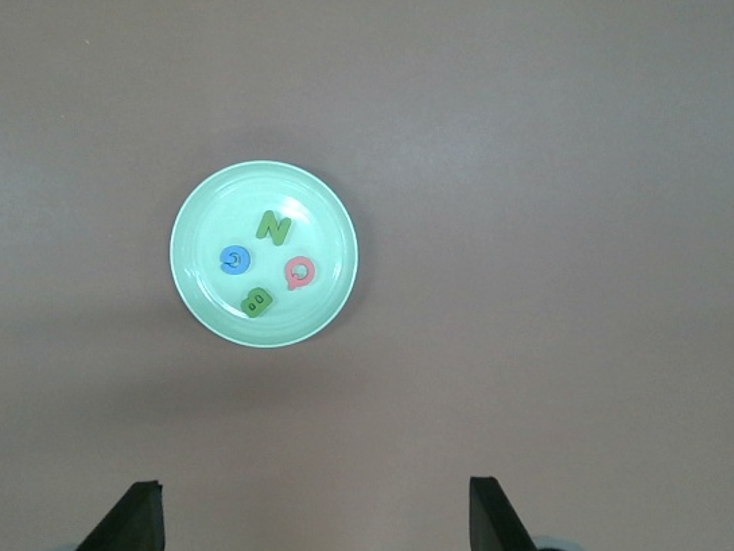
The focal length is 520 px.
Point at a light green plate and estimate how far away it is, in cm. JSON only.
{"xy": [264, 256], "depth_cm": 57.3}
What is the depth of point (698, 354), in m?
0.608
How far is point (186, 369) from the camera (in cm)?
59.3
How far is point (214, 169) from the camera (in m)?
0.561
